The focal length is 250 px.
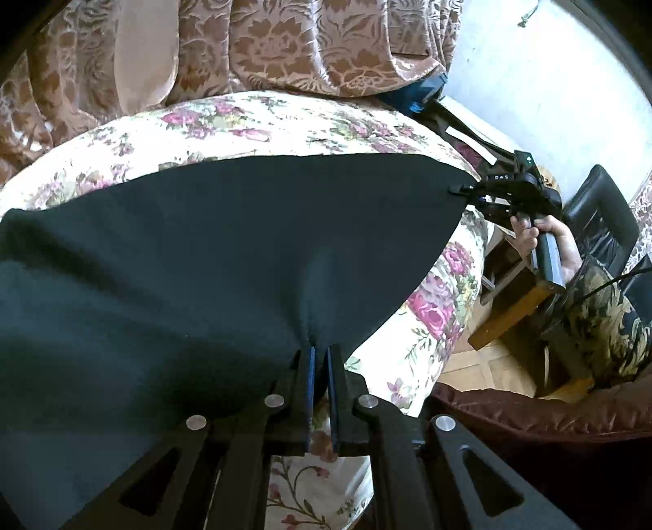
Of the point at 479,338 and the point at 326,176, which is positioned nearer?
the point at 326,176

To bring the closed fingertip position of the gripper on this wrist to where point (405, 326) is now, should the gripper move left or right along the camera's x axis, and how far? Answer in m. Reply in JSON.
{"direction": "right", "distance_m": 0.063}

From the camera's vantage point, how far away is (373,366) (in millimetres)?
151

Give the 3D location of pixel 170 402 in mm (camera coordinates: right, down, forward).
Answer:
(-72, 57, 95)

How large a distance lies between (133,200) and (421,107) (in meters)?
0.955

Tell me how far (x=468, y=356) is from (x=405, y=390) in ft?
3.334

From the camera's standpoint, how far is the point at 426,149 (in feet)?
1.731

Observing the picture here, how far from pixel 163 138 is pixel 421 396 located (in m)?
0.402

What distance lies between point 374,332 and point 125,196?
20.5cm

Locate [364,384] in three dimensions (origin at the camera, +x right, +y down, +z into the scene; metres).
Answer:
(0.017, 0.038, 0.089)

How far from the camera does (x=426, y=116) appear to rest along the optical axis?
0.688m

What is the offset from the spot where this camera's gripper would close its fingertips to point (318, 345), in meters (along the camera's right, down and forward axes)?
(-0.001, 0.000, 0.008)

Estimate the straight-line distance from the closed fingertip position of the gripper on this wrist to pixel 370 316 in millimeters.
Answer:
50

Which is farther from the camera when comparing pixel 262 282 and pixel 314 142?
pixel 314 142

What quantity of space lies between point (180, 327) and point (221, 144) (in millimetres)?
263

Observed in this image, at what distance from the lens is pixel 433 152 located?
0.527m

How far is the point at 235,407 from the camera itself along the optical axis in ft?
0.347

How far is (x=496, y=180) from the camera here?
262 mm

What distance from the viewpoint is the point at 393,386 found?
14.7 cm

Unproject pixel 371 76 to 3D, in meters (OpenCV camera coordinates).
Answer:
(0.127, -0.523, 0.461)

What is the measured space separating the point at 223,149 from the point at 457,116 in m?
0.828

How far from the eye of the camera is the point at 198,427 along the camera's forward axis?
0.059 m

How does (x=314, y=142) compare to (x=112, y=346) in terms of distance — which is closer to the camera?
(x=112, y=346)

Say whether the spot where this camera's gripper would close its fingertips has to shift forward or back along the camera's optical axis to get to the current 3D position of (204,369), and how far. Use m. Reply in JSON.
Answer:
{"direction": "back", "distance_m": 0.020}

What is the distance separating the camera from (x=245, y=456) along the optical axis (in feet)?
0.165

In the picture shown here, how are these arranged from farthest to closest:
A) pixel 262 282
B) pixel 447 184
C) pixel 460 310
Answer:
pixel 447 184 → pixel 460 310 → pixel 262 282

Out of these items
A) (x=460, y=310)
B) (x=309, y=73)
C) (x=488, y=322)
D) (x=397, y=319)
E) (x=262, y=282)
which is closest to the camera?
(x=262, y=282)
